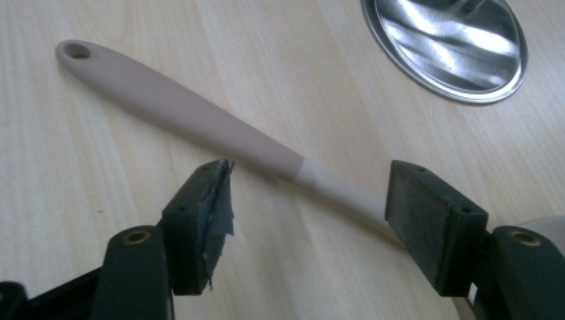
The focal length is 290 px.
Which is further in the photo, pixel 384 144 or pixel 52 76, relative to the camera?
pixel 384 144

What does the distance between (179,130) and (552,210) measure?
9.49 inches

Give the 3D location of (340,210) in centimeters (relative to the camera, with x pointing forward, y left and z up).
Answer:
(15.4, -3.1, -2.7)

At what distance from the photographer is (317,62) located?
18.1cm

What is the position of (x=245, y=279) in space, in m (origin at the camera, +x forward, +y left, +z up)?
(0.135, 0.017, -0.056)

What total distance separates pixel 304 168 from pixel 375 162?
5.0 cm

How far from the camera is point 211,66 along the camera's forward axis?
0.162 meters

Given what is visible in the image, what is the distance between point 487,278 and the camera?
66 millimetres

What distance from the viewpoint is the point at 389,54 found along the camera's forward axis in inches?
7.66

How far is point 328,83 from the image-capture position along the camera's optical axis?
0.178 m

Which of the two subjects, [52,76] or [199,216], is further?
[52,76]

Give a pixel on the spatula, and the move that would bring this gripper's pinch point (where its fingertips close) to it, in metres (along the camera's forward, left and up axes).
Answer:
(193,114), offset (0.026, 0.051, 0.028)

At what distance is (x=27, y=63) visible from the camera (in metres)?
0.139

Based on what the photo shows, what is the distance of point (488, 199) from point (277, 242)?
139 millimetres

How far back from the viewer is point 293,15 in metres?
0.187

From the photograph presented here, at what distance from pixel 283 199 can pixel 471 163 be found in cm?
12.9

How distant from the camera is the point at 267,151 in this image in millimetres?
142

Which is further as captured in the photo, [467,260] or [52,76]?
[52,76]
